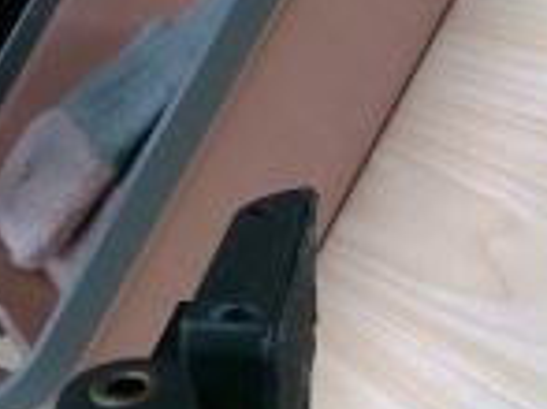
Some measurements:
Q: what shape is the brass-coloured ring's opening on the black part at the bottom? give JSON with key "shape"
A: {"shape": "round"}
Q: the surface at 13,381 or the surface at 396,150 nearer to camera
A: The surface at 13,381.
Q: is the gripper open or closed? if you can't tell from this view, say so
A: can't tell from this view
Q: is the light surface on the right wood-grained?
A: Yes, it has a visible wood grain pattern.
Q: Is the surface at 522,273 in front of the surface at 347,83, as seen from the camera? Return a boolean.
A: True
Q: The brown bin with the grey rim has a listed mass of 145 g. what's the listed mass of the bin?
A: 145 g
